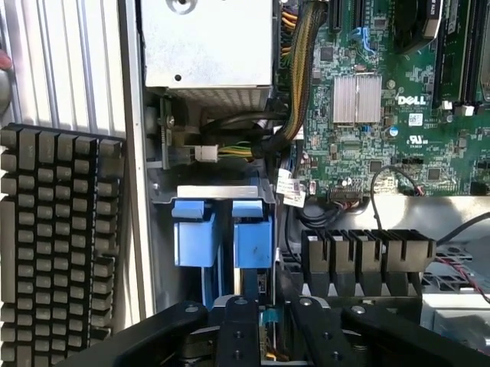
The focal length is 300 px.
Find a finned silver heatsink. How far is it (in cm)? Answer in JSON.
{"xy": [356, 99], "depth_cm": 28.0}
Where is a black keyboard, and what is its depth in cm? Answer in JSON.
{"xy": [60, 206], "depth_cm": 30.0}
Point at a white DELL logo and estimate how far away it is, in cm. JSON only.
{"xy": [412, 101], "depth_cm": 28.6}
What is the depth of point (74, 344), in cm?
32.6
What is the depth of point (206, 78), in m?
0.15
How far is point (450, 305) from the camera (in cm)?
23.3
